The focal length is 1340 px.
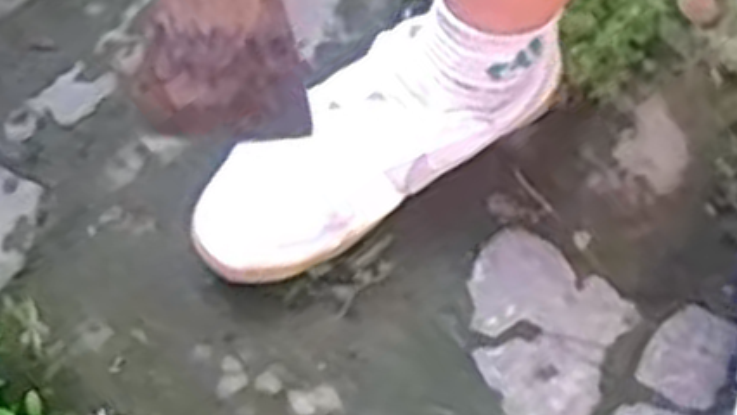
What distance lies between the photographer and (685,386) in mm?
840

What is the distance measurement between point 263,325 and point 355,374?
65 mm

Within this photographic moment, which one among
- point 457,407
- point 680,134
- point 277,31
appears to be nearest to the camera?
point 277,31

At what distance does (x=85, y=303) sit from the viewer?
851 mm

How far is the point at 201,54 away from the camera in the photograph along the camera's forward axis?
1.822 feet

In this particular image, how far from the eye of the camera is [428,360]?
84.2 cm

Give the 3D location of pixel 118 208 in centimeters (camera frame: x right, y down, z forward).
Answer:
(-16.4, 0.0, 88.5)

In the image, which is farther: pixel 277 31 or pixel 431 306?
pixel 431 306

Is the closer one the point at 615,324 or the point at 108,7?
the point at 615,324

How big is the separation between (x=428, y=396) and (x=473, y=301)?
0.227ft

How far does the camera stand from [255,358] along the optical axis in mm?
837

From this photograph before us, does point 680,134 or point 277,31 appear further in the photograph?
point 680,134

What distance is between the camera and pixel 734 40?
0.942 metres

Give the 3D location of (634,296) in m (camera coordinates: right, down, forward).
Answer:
(0.171, 0.057, 0.867)

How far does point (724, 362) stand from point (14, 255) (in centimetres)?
45.3

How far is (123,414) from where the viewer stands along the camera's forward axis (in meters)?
0.820

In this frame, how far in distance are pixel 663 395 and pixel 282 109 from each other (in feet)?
1.235

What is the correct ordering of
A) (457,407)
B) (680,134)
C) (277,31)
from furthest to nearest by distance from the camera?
(680,134) → (457,407) → (277,31)

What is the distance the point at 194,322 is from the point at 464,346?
0.170 meters

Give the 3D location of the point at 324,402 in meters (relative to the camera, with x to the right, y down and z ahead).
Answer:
(-0.027, 0.119, 0.827)

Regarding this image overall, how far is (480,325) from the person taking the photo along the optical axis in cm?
85.2

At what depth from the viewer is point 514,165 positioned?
0.895 meters

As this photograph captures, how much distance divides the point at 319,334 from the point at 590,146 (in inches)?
8.94
